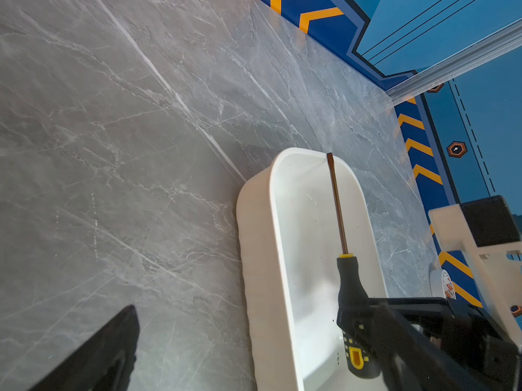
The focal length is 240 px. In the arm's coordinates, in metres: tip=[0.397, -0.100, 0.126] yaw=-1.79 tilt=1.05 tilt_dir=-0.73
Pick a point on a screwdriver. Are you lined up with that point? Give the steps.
Screwdriver: pixel (366, 369)
Where the gripper would land if lowered straight down: (152, 308)
Offset right in the picture ≈ 0.158 m
Offset up in the picture ≈ -0.047 m
Picture right, in the arm's axes = (cos(yaw), sin(yaw)) = (cos(-1.79), sin(-1.79)) = (-0.217, -0.976)
Picture up, in the arm's axes = (-sin(yaw), cos(yaw)) = (0.976, -0.217)
Move = offset right × picture right + offset up × picture up = 0.158 × (-0.217, -0.976) + (-0.047) × (0.976, -0.217) = (-0.080, -0.144) m
New position = tip + move = (0.397, -0.100) + (-0.080, -0.144) = (0.317, -0.244) m
Distance to move = √((-0.080)² + (-0.144)²) = 0.165 m
Lined up (within 0.02 m)? 0.165 ≥ 0.02, so no
